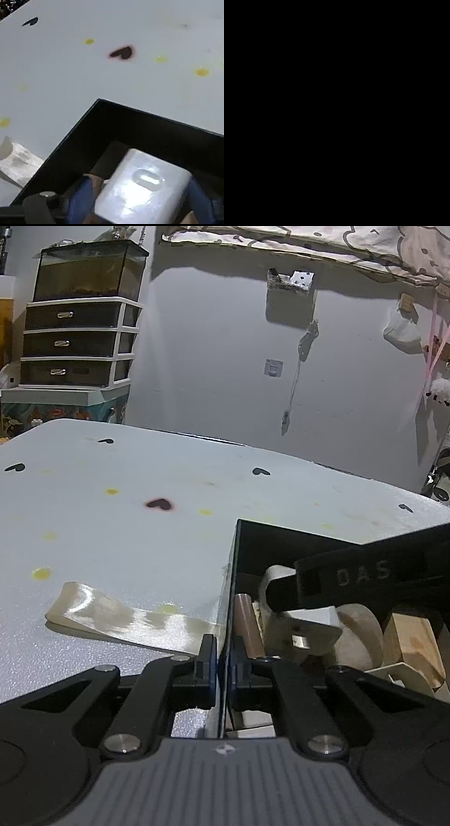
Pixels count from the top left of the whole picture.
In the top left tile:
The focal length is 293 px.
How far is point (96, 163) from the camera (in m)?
0.209
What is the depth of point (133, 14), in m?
0.410
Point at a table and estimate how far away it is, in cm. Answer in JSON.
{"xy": [216, 42], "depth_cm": 33.4}
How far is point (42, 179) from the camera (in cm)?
16.3
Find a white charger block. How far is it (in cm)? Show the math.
Pixel: (143, 200)
Endpoints: (107, 181), (174, 221)
Span in pixels = sqrt((174 - 107)**2 + (221 - 181)**2) = 78 px
True span ~ 4.6 cm
Depth = focal length * true span / span in pixels = 293 * 4.6 / 78 = 17.3 cm
